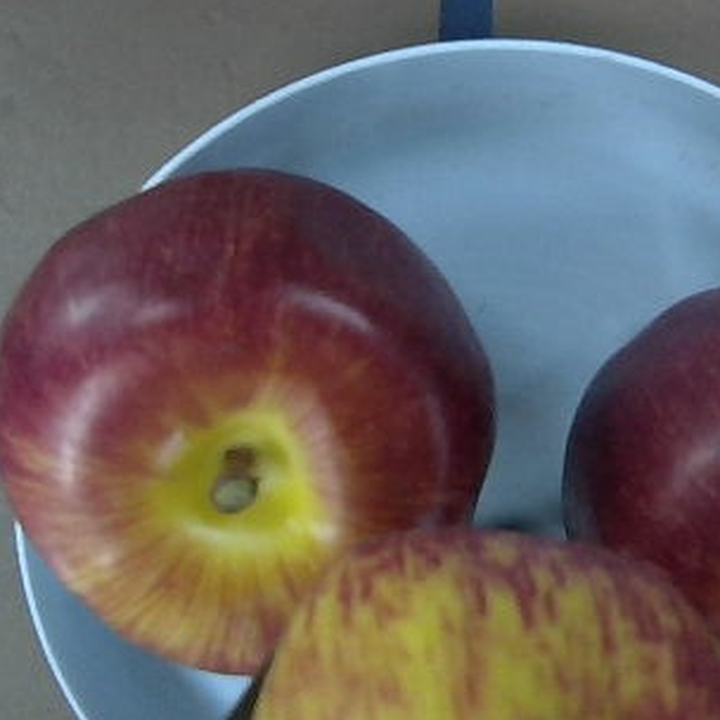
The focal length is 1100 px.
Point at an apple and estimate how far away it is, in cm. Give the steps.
Location: (242, 380)
Opposite edges: (34, 541), (428, 261)
Apparent size = sqrt((428 - 34)^2 + (541 - 261)^2) = 483 px
Actual size: about 7.1 cm
Distance from the camera = focal length * actual size / apparent size = 1100 * 7.1 / 483 = 16.2 cm
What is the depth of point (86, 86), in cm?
21.3
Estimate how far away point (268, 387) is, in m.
0.15
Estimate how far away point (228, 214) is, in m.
0.16
